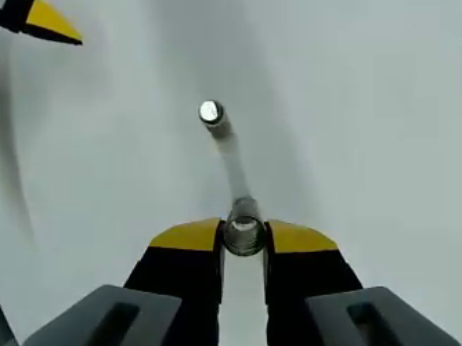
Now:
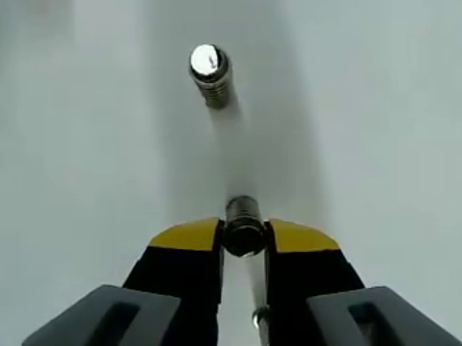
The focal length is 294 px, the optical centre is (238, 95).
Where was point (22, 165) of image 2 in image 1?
[72, 200]
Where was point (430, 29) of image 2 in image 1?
[384, 53]
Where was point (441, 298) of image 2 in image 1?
[425, 273]
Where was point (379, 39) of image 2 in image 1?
[339, 71]
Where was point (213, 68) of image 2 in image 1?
[215, 115]
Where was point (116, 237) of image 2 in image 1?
hidden
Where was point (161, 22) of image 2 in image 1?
[169, 81]
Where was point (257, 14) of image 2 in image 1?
[241, 66]
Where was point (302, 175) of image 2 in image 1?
[287, 183]
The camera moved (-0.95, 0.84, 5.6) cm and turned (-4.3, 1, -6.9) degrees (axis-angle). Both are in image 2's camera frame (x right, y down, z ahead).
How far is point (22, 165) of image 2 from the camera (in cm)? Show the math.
Match in image 1: (72, 200)
Lens distortion: too large to triangulate
Depth by eye ≈ 14.6 cm
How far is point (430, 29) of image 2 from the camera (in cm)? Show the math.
Match in image 1: (384, 53)
Lens distortion: too large to triangulate
Depth by eye ≈ 16.9 cm
